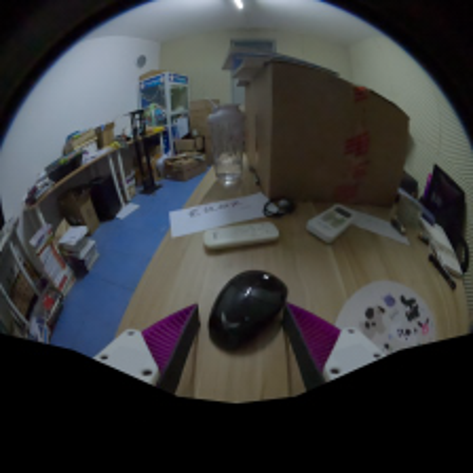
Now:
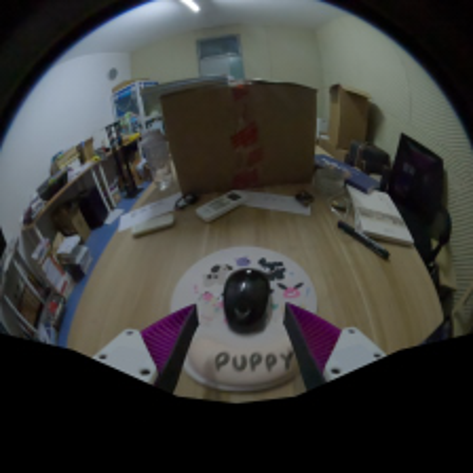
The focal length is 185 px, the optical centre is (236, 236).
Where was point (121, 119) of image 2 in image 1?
[145, 109]
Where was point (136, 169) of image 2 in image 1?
[155, 164]
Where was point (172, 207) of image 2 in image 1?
[261, 214]
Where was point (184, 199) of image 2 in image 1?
[276, 204]
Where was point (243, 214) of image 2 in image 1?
[360, 237]
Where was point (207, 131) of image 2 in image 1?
[325, 124]
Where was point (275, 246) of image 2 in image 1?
[403, 279]
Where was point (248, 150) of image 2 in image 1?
[357, 161]
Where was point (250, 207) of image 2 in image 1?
[361, 229]
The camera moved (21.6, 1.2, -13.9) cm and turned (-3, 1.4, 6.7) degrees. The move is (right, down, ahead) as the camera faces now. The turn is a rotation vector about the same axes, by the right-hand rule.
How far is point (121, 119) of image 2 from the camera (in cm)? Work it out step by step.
Same point in image 1: (145, 109)
Lens distortion: too large to triangulate
Depth by eye ≈ 236.9 cm
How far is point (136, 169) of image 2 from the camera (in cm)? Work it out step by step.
Same point in image 1: (155, 164)
Lens distortion: too large to triangulate
Depth by eye ≈ 254.0 cm
